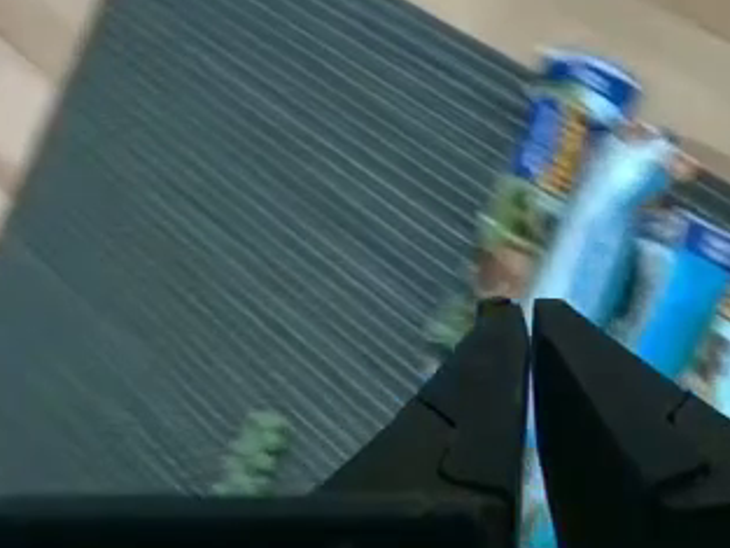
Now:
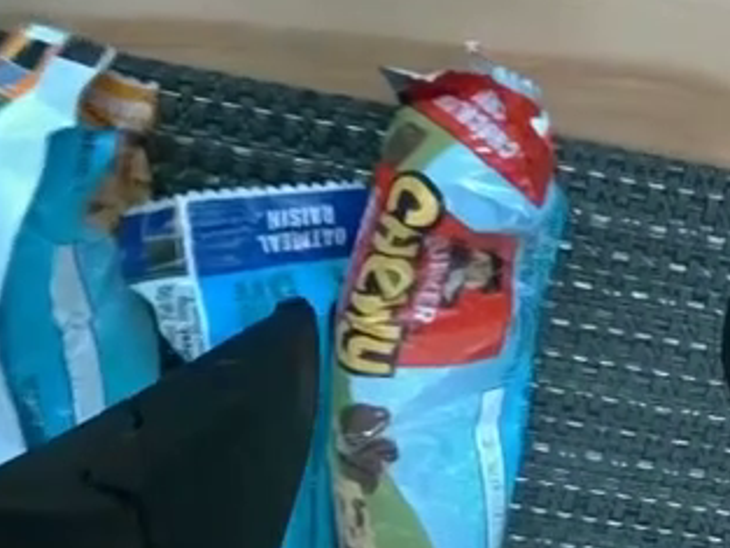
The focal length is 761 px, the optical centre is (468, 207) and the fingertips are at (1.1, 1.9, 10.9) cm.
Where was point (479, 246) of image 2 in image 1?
out of view
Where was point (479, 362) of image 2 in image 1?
out of view
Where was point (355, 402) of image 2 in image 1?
[720, 333]
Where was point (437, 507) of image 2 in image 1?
out of view
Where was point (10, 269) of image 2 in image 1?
[601, 213]
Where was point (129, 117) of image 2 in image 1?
[678, 172]
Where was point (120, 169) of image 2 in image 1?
[659, 192]
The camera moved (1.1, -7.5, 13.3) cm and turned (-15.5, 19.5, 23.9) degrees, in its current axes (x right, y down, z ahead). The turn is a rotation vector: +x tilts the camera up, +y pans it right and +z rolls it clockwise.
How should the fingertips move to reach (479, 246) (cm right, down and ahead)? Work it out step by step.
In image 1: out of view, so can't triangulate
Estimated depth ≈ 11.7 cm
Right of the camera = (x - centre x) · depth / focal length = (479 - 468) · 11.7 / 761 = 0.2 cm
Down from the camera = (y - centre y) · depth / focal length = (246 - 207) · 11.7 / 761 = 0.6 cm
From the fingertips = (right, down, depth) - fingertips = (0.2, 0.6, 11.7) - (1.1, 1.9, 10.9) = (-0.9, -1.3, 0.8) cm
Is that point where the fingertips would close? maybe
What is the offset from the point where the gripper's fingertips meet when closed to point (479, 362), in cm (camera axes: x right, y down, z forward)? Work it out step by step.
In image 1: out of view, so can't triangulate
Estimated depth ≈ 12.6 cm
Right of the camera = (x - centre x) · depth / focal length = (479 - 468) · 12.6 / 761 = 0.2 cm
Down from the camera = (y - centre y) · depth / focal length = (362 - 207) · 12.6 / 761 = 2.6 cm
From the fingertips = (right, down, depth) - fingertips = (0.2, 2.6, 12.6) - (1.1, 1.9, 10.9) = (-0.9, 0.7, 1.7) cm
Is that point where the fingertips would close? maybe
